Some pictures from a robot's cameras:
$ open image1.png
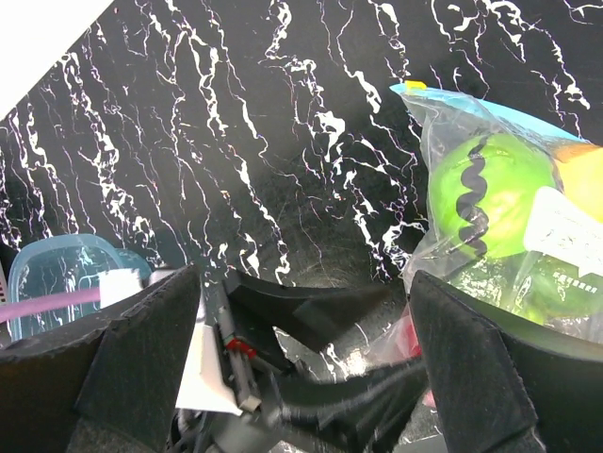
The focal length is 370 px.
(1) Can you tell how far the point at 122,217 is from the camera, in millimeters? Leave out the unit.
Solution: 548
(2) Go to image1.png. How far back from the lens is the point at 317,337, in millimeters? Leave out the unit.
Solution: 284
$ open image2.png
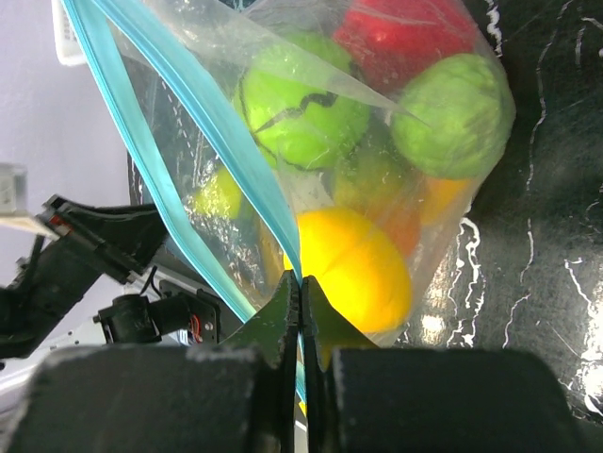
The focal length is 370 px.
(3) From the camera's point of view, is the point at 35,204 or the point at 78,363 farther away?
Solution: point at 35,204
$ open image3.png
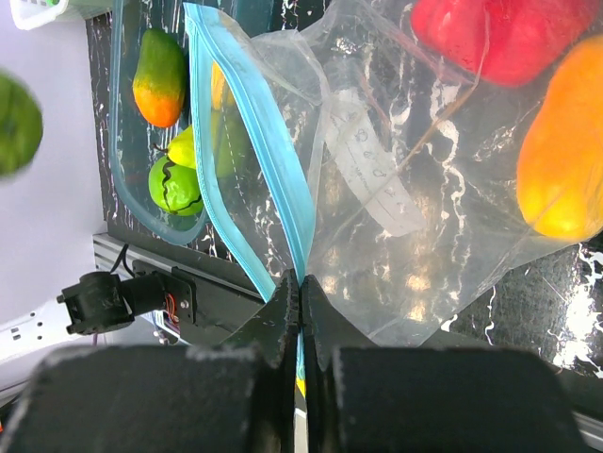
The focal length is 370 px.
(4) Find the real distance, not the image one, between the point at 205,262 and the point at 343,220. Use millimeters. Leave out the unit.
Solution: 275
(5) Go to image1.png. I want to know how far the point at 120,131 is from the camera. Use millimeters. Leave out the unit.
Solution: 546
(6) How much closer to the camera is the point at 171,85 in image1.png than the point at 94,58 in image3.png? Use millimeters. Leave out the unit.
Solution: 194
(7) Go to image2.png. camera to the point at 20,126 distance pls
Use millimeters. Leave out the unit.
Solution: 692
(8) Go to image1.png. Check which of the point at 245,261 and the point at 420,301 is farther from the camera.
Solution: point at 245,261
